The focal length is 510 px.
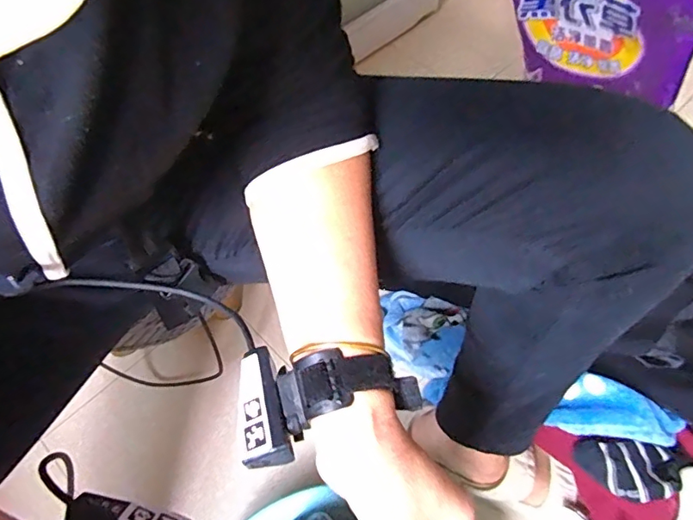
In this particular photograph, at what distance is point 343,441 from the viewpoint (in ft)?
0.940

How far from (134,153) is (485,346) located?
0.302m

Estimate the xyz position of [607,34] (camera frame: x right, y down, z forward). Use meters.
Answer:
(0.360, -0.310, 0.708)

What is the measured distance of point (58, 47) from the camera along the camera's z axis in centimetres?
18.1

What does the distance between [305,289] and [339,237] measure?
3.9 centimetres

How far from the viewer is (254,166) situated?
1.122ft

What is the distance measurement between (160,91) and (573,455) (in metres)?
0.530

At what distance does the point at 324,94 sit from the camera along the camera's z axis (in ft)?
1.043

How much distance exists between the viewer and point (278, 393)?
0.305m

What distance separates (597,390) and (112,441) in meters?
0.569

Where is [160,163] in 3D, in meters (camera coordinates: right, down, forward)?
(-0.087, -0.045, 0.239)

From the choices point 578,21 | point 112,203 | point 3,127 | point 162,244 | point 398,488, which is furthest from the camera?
point 578,21

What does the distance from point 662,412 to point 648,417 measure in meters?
0.034

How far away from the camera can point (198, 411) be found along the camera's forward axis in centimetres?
65.3

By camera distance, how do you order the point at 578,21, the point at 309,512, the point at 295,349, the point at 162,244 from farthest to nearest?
the point at 578,21, the point at 309,512, the point at 162,244, the point at 295,349

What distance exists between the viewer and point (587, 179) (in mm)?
288

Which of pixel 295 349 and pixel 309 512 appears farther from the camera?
pixel 309 512

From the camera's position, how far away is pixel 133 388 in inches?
25.79

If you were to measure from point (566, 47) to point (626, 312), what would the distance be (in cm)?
60.1

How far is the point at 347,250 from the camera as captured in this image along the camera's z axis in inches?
12.04

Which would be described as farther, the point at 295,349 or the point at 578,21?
the point at 578,21

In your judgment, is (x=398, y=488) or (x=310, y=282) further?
(x=310, y=282)

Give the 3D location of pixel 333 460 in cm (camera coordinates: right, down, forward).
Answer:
(-0.8, 11.7, 29.4)
